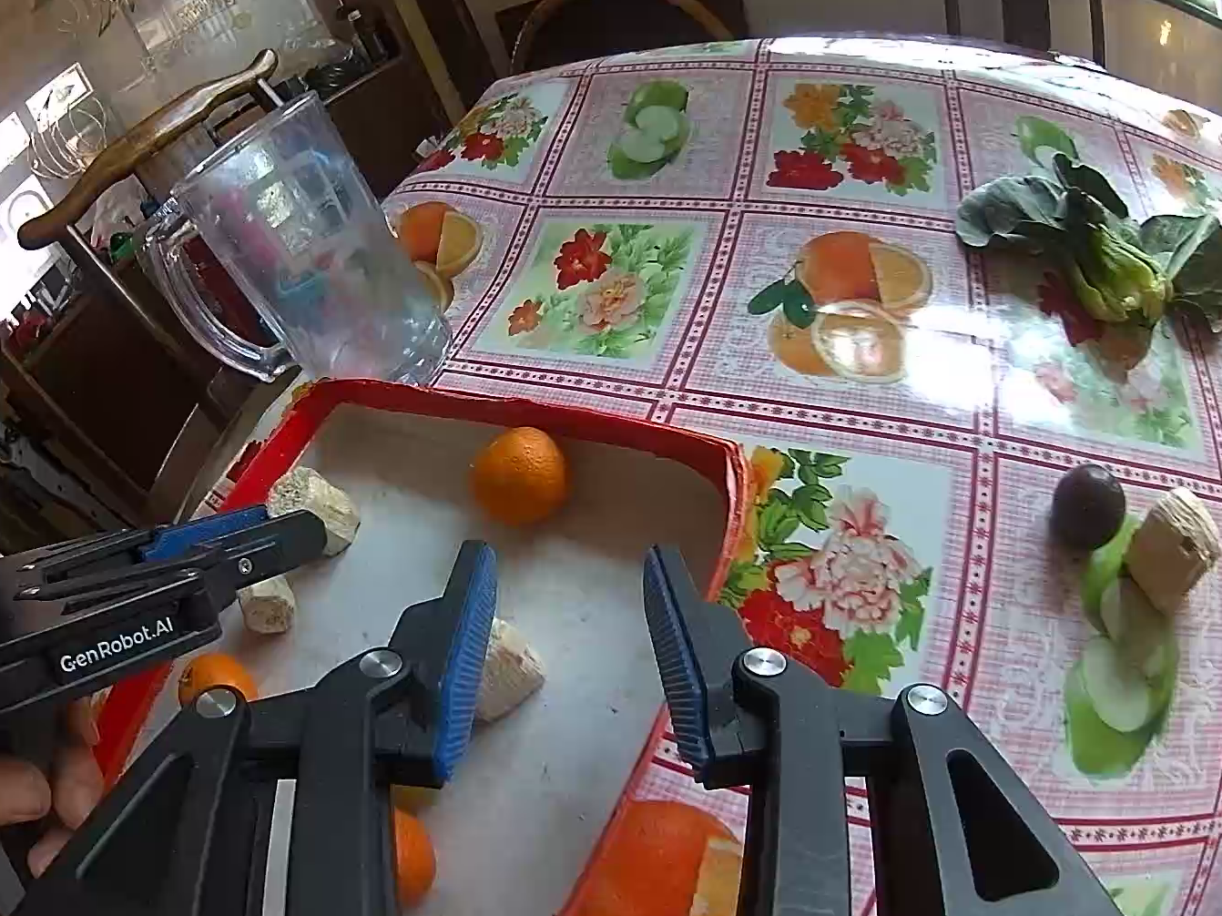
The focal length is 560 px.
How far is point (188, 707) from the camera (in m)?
0.06
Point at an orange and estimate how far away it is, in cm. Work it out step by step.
Pixel: (520, 474)
Endpoints: (479, 503), (561, 451)
Size in the image = √((561 − 479)² + (503 − 451)²) = 97 px
Actual size ≈ 3.2 cm
Depth = focal length × actual size ÷ size in the image = 560 × 3.2 ÷ 97 = 18.5 cm
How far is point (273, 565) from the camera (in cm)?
16.0
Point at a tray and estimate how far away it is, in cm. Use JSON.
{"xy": [520, 819], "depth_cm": 12.8}
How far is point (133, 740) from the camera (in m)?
0.17
